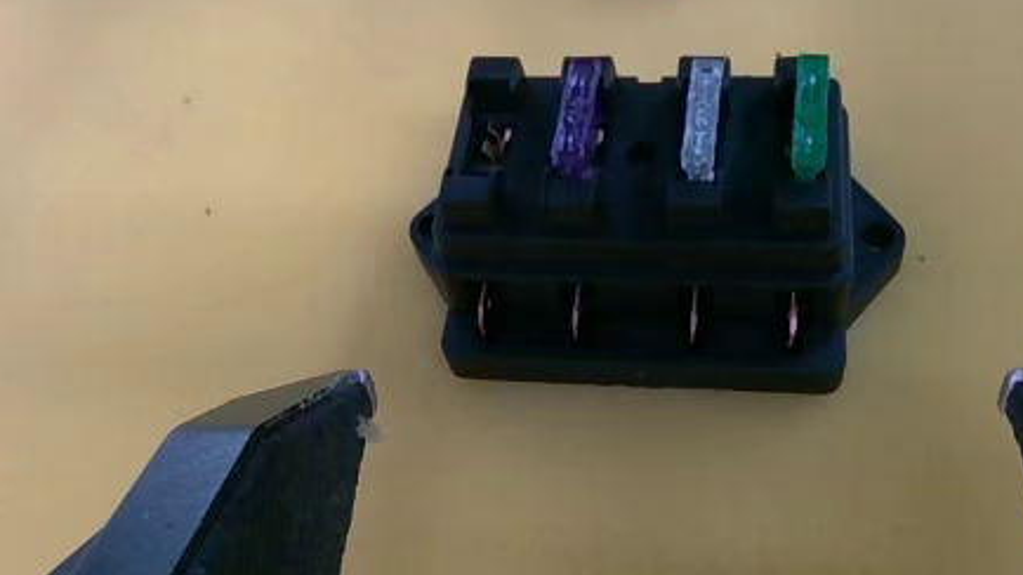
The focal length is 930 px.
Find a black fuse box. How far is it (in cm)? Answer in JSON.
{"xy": [625, 229], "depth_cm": 13.1}
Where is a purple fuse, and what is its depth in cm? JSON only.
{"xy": [578, 135], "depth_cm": 13.5}
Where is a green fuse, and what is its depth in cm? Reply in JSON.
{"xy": [814, 69], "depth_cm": 13.5}
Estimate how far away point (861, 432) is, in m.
0.143
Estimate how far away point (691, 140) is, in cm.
13.0
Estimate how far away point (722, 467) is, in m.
0.143
